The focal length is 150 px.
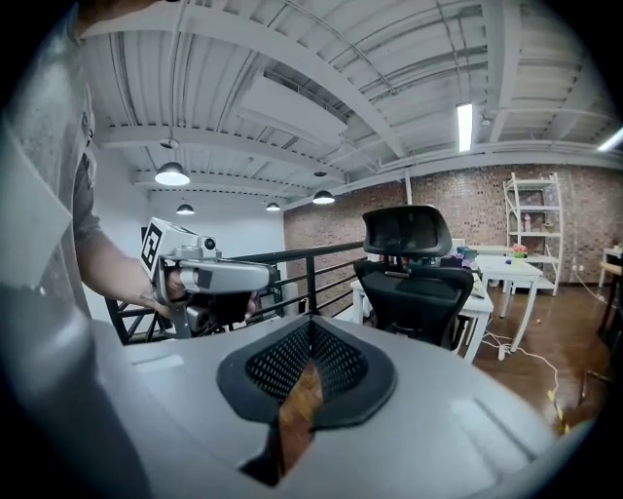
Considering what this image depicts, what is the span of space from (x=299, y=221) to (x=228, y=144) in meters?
4.29

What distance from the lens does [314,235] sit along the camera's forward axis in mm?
5549

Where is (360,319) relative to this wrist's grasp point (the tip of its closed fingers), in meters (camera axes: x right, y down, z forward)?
(0.355, 0.481, 0.877)

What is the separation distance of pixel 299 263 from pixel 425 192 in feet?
16.78

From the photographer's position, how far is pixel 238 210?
5.46 metres

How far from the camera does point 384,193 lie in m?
3.51

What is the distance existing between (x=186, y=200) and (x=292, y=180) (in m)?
3.88

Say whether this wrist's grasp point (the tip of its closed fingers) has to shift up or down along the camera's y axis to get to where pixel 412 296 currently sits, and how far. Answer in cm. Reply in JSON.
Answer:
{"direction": "down", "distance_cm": 14.8}

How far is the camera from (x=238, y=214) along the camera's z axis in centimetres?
546.6

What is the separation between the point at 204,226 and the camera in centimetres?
467.0

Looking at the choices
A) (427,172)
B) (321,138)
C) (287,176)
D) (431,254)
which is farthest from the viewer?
(287,176)

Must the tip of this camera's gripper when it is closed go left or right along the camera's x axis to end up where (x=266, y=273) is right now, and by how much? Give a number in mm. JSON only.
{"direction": "left", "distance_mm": 39}

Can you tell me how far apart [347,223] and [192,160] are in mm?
4463

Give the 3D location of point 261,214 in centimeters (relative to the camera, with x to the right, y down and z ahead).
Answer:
(-224.5, -136.0, 611.9)

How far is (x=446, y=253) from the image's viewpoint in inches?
14.31

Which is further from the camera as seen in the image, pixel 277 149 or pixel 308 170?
pixel 308 170

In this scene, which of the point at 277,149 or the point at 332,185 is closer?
the point at 277,149

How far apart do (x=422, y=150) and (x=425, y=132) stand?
0.69 meters

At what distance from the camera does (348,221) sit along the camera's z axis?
14.515 ft

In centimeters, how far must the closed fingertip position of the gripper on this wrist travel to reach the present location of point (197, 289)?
11.8

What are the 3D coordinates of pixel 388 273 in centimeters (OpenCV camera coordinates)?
(28.3, 10.2, 50.9)

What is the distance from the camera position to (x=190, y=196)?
4.23 meters

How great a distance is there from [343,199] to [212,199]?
474.4 centimetres

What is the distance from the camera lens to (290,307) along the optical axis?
6.47 m

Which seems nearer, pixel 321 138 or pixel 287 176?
pixel 321 138

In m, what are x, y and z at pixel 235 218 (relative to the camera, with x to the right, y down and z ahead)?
(-3.102, -1.090, 5.406)

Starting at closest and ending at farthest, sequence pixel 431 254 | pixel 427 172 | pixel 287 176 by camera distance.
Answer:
pixel 431 254, pixel 427 172, pixel 287 176
